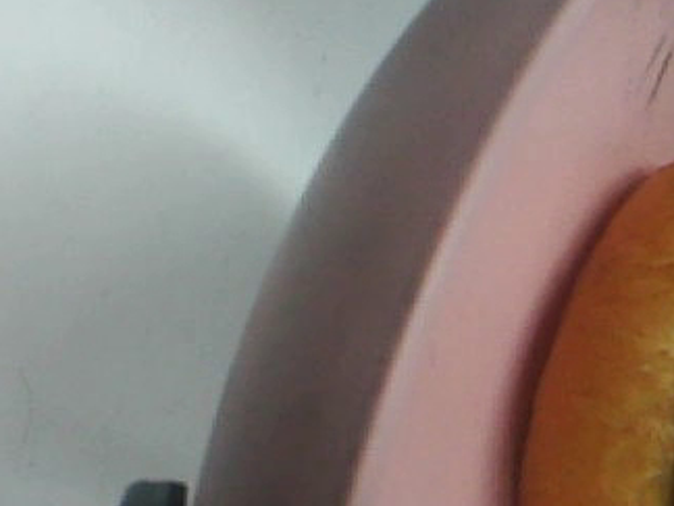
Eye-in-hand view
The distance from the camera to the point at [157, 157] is 28.2 centimeters.
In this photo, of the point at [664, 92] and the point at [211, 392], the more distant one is the point at [211, 392].
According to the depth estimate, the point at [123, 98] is 26.9 centimeters from the camera.
